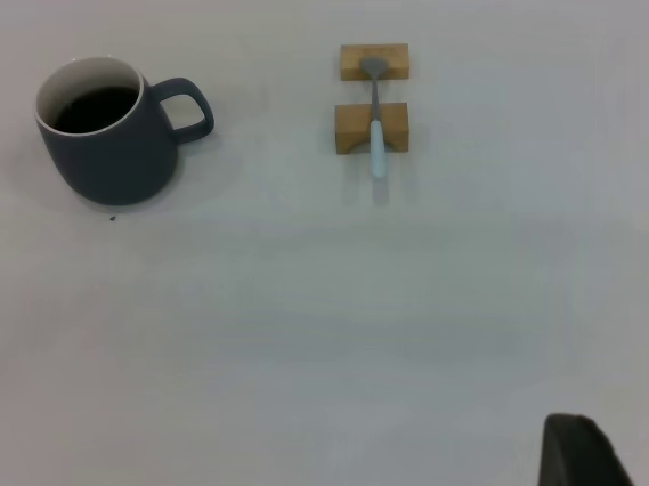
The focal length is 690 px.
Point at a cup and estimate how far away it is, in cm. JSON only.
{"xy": [108, 135], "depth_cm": 49.8}
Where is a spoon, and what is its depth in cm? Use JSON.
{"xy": [376, 142], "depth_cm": 55.1}
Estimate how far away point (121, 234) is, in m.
0.552
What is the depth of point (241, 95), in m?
0.623
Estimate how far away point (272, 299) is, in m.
0.522
